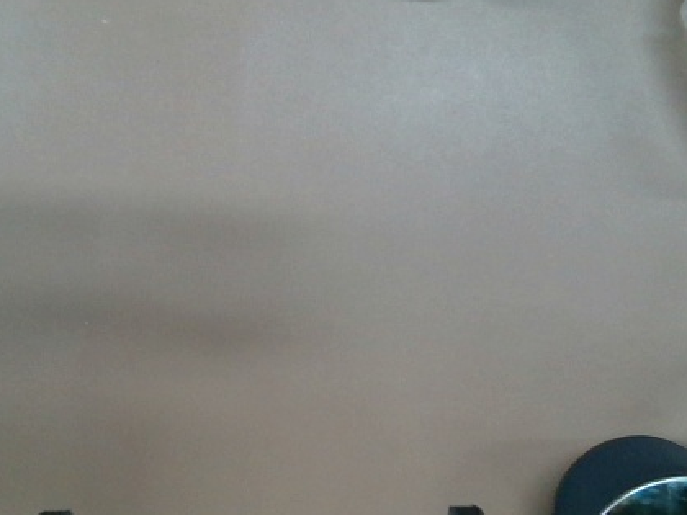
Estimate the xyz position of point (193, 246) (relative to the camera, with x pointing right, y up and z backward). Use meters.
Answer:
(-0.140, 0.010, -0.585)

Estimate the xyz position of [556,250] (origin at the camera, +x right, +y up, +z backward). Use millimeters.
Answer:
(194, 5, -590)

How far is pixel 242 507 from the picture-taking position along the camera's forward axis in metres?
0.637

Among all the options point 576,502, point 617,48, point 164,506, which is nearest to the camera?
point 617,48

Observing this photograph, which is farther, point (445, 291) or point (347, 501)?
point (347, 501)

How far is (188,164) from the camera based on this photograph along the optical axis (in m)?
0.571

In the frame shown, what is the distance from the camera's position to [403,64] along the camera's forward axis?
1.830 ft

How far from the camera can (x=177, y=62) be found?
55.4 centimetres

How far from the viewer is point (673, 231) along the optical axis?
1.929 feet

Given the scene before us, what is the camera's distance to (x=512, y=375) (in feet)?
2.010

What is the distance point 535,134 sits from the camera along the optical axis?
57.1 cm

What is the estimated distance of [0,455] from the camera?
0.623m

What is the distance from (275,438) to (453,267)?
0.243 m

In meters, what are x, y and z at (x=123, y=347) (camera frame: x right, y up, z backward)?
(-0.215, -0.088, -0.602)

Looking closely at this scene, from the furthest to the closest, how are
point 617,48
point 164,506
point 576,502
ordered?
1. point 164,506
2. point 576,502
3. point 617,48

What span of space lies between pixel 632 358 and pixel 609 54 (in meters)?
0.278

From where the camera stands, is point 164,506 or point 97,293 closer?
point 97,293

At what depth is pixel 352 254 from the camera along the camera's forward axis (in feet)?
1.930

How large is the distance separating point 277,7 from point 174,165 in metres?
0.164

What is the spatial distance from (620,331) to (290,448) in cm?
33.7

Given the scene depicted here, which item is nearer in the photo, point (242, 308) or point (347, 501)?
point (242, 308)

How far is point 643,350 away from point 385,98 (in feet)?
1.112

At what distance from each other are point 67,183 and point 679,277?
22.42 inches
